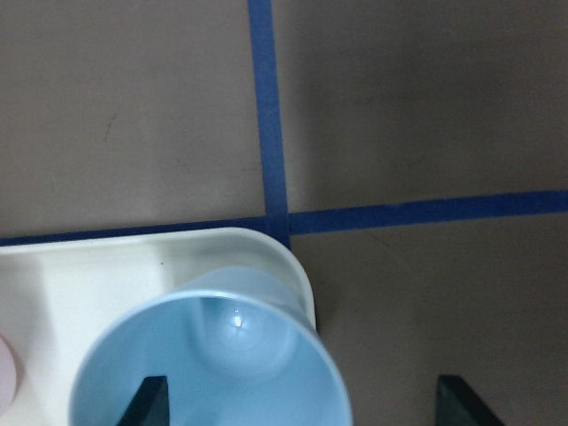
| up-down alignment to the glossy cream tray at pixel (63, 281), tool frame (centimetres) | 2.9 up |
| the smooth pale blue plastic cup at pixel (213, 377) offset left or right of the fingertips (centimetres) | 3.8 to the left |
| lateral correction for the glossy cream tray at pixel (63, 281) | left |
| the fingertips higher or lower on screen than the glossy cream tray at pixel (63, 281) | lower |
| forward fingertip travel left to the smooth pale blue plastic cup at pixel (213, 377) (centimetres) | 3.0 |
